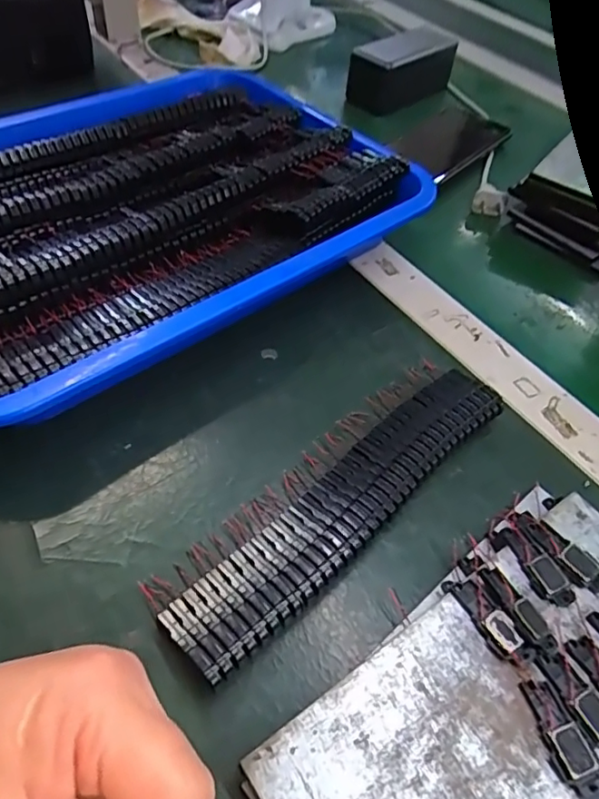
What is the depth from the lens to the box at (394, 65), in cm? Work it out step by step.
Opposite edges: (346, 88), (456, 49)
Physical size across the line of sight ≈ 12.2 cm
Size in pixels = √((456 − 346)² + (88 − 49)²) = 117 px
Focal length ≈ 570 px
Distance = focal length × physical size ÷ size in pixels = 570 × 12.2 ÷ 117 = 59.4 cm
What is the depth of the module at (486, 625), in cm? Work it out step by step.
Opposite edges: (448, 580), (517, 664)
Physical size across the line of sight ≈ 4.5 cm
Size in pixels = √((517 − 448)² + (664 − 580)²) = 109 px
Distance = focal length × physical size ÷ size in pixels = 570 × 4.5 ÷ 109 = 23.5 cm
